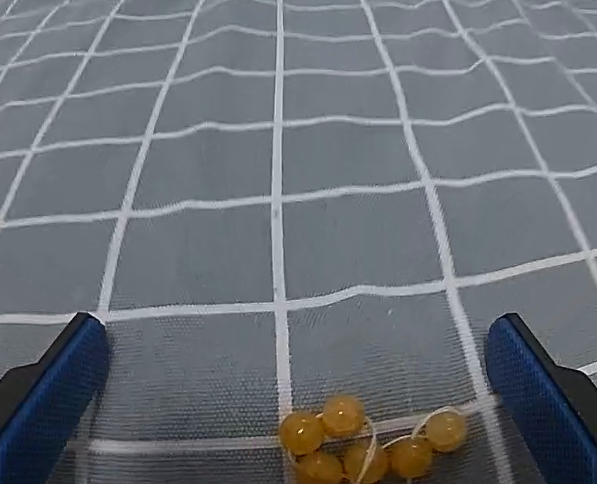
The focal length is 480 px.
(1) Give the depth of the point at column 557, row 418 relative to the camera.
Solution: around 76 mm
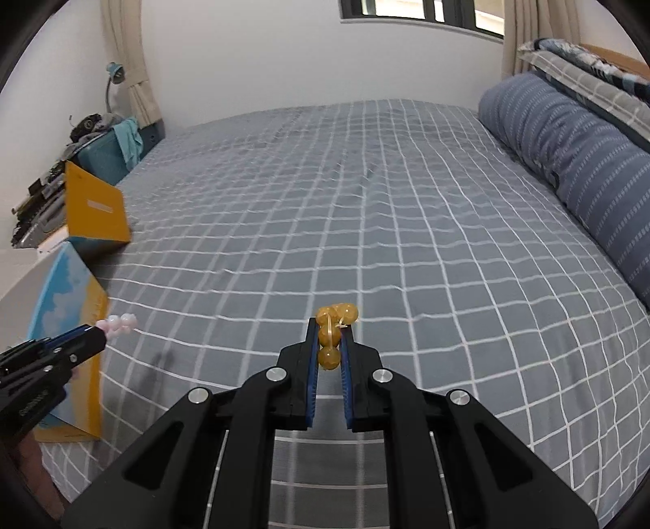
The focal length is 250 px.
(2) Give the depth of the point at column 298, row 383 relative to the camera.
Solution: around 72 mm
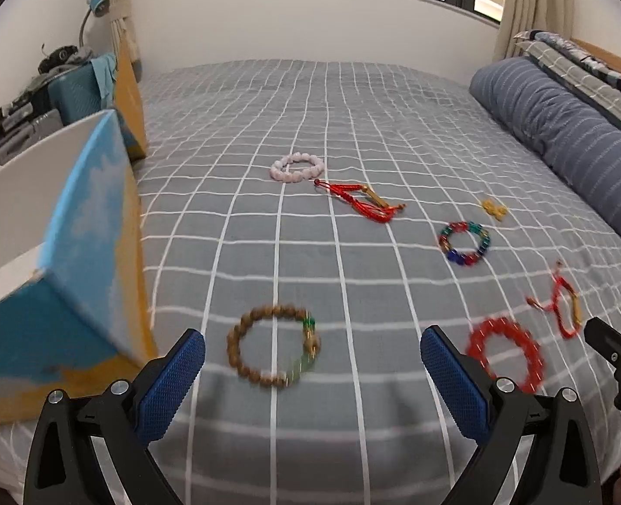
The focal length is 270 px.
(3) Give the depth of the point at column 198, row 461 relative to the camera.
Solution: around 106 mm
